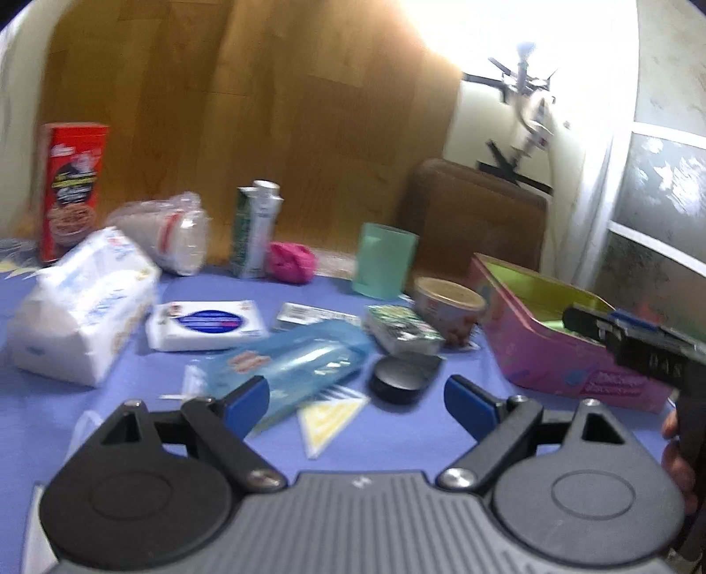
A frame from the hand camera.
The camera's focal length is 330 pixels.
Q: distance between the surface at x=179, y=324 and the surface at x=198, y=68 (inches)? 15.8 inches
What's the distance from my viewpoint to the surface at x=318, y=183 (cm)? 50.0 centimetres
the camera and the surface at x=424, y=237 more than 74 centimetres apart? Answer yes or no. no
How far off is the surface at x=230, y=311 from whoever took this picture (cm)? 28.5 centimetres
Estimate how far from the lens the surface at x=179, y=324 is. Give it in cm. 24.3 centimetres
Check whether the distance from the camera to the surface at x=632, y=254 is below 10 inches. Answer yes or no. no
